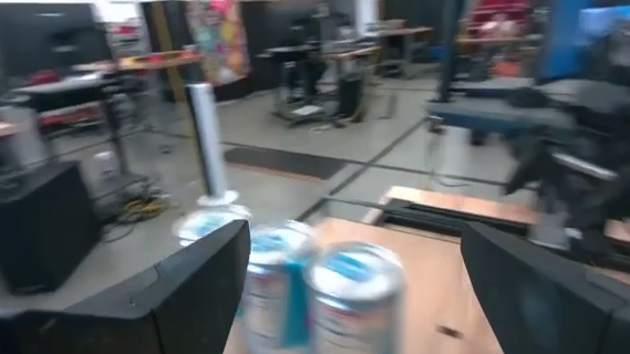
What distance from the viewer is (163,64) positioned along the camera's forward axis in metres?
3.714

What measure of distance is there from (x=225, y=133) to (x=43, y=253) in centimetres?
277.8

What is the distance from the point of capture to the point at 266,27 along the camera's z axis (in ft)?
15.231

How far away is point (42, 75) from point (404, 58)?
4754 millimetres

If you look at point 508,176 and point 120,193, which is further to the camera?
point 120,193

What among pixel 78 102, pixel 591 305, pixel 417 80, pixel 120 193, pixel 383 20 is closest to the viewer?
pixel 591 305

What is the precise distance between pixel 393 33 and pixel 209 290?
5.816m

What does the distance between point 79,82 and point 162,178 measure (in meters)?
1.083

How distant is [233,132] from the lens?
452.2 cm

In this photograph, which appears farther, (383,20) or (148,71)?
(383,20)

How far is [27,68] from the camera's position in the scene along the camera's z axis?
2310 millimetres

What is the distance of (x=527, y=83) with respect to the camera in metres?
1.049

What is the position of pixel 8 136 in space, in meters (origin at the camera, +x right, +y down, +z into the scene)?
(-1.805, -0.238, 2.135)

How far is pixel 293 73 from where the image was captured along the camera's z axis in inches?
194.19

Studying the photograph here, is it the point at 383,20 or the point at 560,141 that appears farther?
the point at 383,20

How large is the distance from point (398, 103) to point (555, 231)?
15.116 ft

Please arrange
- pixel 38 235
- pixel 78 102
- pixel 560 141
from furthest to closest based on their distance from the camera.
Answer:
pixel 78 102
pixel 38 235
pixel 560 141

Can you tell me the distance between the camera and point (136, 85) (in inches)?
162.65

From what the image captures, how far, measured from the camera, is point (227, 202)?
2800 mm

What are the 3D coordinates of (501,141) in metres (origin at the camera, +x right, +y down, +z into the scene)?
(1.834, -0.354, 3.470)

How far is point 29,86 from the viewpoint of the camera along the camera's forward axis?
7.740ft

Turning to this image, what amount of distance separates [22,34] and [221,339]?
297.5 centimetres

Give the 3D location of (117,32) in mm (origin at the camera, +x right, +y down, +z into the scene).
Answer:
(-2338, -1715, 4267)
